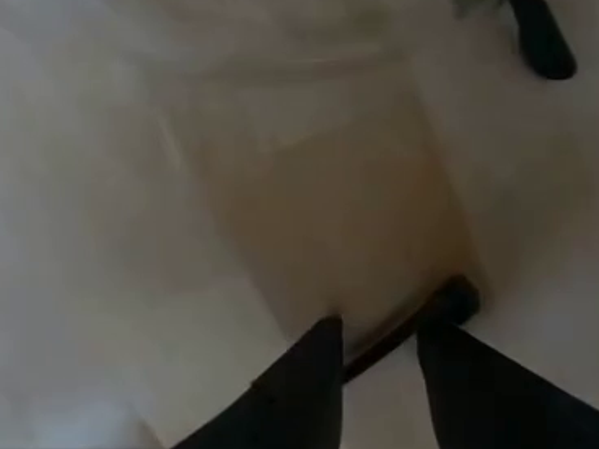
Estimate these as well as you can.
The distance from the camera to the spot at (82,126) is 10.0cm.
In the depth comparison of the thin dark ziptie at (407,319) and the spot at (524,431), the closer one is the spot at (524,431).
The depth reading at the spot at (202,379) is 11.8cm.
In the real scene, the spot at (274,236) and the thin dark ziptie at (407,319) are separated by 3.1cm, point to point.
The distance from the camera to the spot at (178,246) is 10.6cm.
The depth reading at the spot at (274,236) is 10.2cm.
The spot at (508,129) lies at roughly 8.8cm from the camera.
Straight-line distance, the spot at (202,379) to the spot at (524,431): 7.6cm.
